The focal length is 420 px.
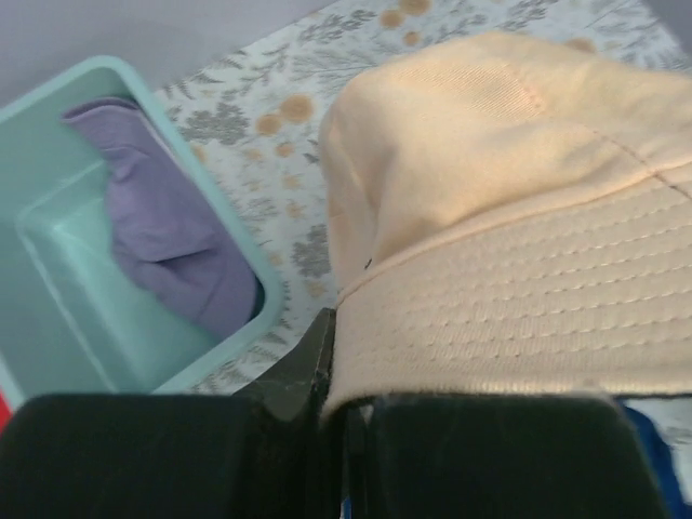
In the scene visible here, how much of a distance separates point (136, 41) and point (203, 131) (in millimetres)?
113

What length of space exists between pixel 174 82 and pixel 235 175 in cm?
15.3

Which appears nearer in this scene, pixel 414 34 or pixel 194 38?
pixel 194 38

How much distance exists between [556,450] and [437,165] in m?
0.100

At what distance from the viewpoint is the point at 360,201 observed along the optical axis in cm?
14.5

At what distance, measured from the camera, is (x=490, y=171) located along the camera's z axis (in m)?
0.117

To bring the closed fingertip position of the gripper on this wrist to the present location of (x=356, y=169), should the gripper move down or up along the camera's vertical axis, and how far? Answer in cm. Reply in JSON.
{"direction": "up", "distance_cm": 5.1}

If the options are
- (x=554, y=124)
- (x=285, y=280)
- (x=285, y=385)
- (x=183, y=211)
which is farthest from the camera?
(x=285, y=280)

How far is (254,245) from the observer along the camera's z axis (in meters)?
0.331

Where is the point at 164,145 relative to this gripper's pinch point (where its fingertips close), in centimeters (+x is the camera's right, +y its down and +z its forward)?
(-16.4, -12.8, 23.0)

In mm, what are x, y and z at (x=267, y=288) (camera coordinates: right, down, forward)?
(-62, 17, 322)

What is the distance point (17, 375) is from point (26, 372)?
0.011 m

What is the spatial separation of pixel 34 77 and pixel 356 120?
0.458 meters

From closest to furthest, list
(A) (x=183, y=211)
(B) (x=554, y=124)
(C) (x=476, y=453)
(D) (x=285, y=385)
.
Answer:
(C) (x=476, y=453) → (D) (x=285, y=385) → (B) (x=554, y=124) → (A) (x=183, y=211)

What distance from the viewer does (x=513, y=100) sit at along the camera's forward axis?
13.3cm

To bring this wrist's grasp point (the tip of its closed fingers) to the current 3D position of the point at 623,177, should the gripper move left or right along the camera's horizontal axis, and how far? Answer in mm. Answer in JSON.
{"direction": "right", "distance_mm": 72}

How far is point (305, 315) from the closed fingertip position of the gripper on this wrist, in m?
0.320

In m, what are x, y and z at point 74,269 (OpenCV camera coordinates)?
(-0.310, 0.005, 0.468)

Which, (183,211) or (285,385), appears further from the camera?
(183,211)

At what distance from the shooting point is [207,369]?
0.311m

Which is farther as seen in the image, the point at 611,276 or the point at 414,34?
the point at 414,34

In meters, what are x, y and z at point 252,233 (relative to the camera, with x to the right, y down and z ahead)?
(-0.111, -0.037, 0.484)

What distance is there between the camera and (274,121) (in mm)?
513

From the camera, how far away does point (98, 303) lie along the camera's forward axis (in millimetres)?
463

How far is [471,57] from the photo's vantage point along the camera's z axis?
0.139m

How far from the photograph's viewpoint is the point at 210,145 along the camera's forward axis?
1.663ft

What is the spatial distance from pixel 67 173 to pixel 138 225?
0.094 m
